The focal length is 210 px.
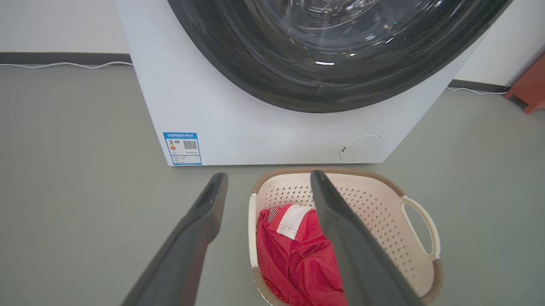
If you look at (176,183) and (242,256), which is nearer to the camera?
(242,256)

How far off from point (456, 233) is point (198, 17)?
78.6 cm

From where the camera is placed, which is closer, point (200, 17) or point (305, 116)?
point (200, 17)

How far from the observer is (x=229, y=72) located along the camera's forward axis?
33.9 cm

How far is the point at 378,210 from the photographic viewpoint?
0.444m

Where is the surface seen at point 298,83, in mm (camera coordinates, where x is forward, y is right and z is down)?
(368, 48, -137)

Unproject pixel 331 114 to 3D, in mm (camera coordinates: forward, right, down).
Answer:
(473, 136, -107)

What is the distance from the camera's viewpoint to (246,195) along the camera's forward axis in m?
0.525

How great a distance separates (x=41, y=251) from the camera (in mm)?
383

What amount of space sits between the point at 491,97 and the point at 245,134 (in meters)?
1.692

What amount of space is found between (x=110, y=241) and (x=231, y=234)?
0.806 ft

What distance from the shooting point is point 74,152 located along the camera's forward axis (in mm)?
538

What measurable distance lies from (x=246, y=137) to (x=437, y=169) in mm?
691

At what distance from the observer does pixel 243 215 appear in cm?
48.9

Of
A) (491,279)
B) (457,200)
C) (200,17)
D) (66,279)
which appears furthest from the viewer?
(457,200)

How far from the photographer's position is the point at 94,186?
48.8cm

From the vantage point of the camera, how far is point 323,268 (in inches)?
13.65

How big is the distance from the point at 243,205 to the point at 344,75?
354 millimetres

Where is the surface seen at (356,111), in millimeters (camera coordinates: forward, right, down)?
(475, 194, -115)

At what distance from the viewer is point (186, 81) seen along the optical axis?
0.381 m

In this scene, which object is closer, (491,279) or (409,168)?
(491,279)

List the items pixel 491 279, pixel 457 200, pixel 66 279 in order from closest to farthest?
1. pixel 66 279
2. pixel 491 279
3. pixel 457 200

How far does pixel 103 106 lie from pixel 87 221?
1.359ft
